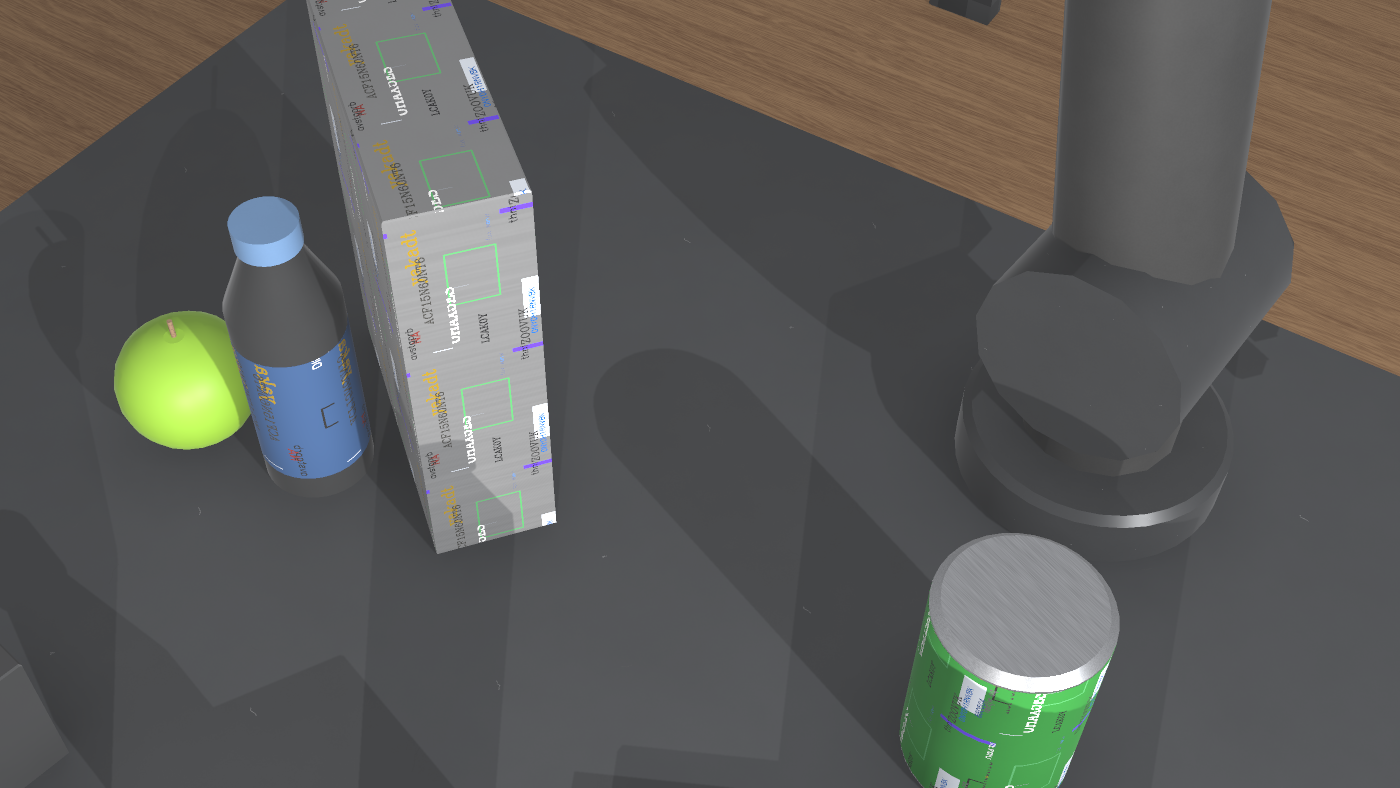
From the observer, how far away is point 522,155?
0.972m

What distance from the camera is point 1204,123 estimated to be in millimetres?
634

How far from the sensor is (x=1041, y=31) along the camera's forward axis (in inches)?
103.15

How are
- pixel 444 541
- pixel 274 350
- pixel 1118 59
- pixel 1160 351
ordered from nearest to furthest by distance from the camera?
pixel 1118 59 < pixel 1160 351 < pixel 274 350 < pixel 444 541

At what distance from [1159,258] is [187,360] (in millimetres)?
445

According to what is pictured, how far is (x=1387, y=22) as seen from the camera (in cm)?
265.6

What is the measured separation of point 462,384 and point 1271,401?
428 millimetres

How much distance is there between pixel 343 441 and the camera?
0.783 metres

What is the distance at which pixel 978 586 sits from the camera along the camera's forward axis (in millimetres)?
644

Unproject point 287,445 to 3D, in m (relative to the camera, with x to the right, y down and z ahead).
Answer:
(-0.194, 0.024, 0.774)

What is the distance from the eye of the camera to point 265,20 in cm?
105.2

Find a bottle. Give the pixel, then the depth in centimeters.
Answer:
(295, 353), 72.7 centimeters

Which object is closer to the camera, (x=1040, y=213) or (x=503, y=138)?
(x=503, y=138)

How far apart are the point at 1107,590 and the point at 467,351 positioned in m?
0.277

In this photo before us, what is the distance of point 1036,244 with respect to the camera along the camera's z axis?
28.67 inches

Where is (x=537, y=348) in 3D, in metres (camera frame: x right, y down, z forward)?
(-0.069, -0.019, 0.701)

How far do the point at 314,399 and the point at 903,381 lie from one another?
0.303m

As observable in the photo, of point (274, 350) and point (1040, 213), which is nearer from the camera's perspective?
point (274, 350)
